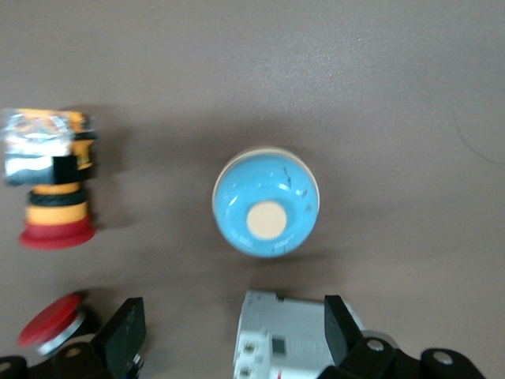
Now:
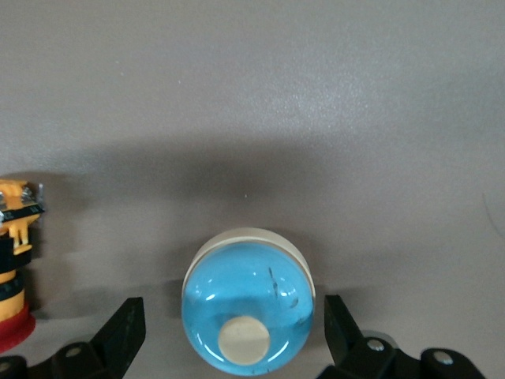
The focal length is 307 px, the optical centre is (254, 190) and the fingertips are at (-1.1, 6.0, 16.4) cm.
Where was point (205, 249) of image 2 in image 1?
[230, 162]
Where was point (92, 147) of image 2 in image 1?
[135, 82]
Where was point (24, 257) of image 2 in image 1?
[85, 173]
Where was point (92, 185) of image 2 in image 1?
[136, 115]
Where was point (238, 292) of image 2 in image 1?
[260, 185]
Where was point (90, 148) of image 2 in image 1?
[133, 83]
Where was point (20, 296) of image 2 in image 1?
[83, 206]
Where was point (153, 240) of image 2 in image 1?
[187, 159]
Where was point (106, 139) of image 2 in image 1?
[146, 75]
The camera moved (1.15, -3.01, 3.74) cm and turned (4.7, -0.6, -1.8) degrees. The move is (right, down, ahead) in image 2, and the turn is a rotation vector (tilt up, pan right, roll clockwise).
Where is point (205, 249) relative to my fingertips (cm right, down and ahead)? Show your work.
Same point in image 1: (230, 162)
Lens distortion: small
With the camera's turn undone = (230, 162) rotated by (-4.7, 0.6, 1.8) degrees = (234, 187)
Parallax in y = 187 - 249 = -62 px
Pixels from centre = 187 - 190 = -3 px
Depth = (focal length · move down - pixels from centre · move ahead) / parallax = (307 · (-3.01) - (-3) · 3.74) / (-62) = (-924.07 - (-11.22)) / (-62) = -912.85 / (-62) = 14.7 cm
Right of the camera = (x - centre x) · depth / focal length = (205 - 254) · 14.7 / 307 = -2.3 cm
Down from the camera = (y - centre y) · depth / focal length = (249 - 190) · 14.7 / 307 = 2.8 cm
From the fingertips = (right, down, depth) - fingertips = (-2.3, 2.8, 14.7) - (-1.1, 6.0, 16.4) = (-1.2, -3.2, -1.7) cm
Is that point where the fingertips would close? no
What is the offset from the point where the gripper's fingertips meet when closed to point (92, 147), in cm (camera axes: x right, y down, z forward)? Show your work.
Same point in image 1: (135, 82)
Lens distortion: small
With the camera's turn undone = (135, 82) rotated by (-4.7, 0.6, 1.8) degrees = (145, 106)
Parallax in x = 145 - 92 = 53 px
Pixels from centre = 145 - 254 = -109 px
Depth = (focal length · move right - pixels from centre · move ahead) / parallax = (307 · 1.15 - (-109) · 3.74) / 53 = (353.05 - (-407.66)) / 53 = 760.71 / 53 = 14.4 cm
Right of the camera = (x - centre x) · depth / focal length = (92 - 254) · 14.4 / 307 = -7.6 cm
Down from the camera = (y - centre y) · depth / focal length = (147 - 190) · 14.4 / 307 = -2.0 cm
From the fingertips = (right, down, depth) - fingertips = (-7.6, -2.0, 14.4) - (-1.1, 6.0, 16.4) = (-6.5, -8.0, -2.0) cm
Is that point where the fingertips would close? no
